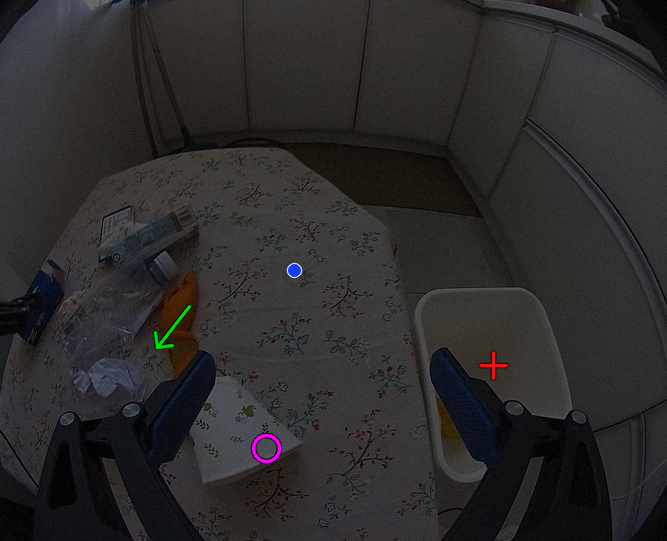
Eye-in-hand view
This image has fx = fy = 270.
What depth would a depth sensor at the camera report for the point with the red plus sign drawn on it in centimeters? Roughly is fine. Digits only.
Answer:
40
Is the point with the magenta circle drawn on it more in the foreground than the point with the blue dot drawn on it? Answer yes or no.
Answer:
yes
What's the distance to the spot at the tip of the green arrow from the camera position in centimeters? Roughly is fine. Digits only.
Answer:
24
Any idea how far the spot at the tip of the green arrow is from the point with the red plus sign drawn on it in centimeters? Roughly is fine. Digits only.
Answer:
52
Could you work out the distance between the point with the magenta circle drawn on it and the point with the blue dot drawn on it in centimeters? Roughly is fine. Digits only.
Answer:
20
